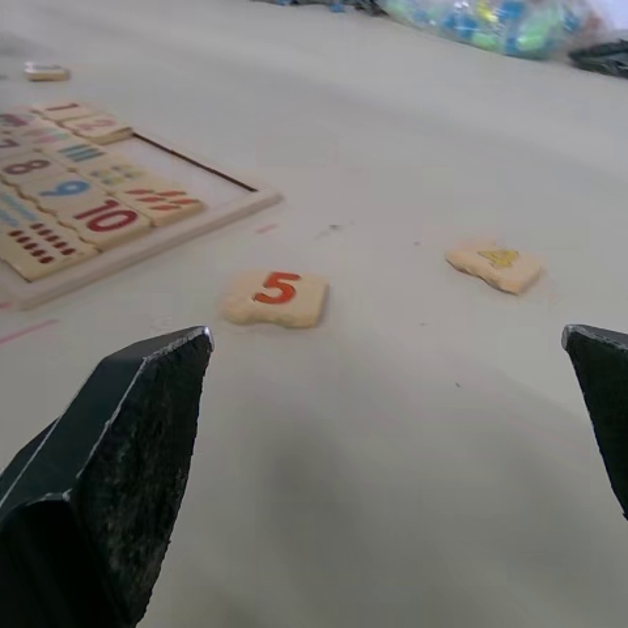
Q: What size is the tile at pixel [288, 300] along its longest edge?
A: That's around 3.7 centimetres.
Q: For the tile at pixel [288, 300] and the puzzle board at pixel [55, 202], whose distance to the camera is larger?
A: The puzzle board, it's more distant.
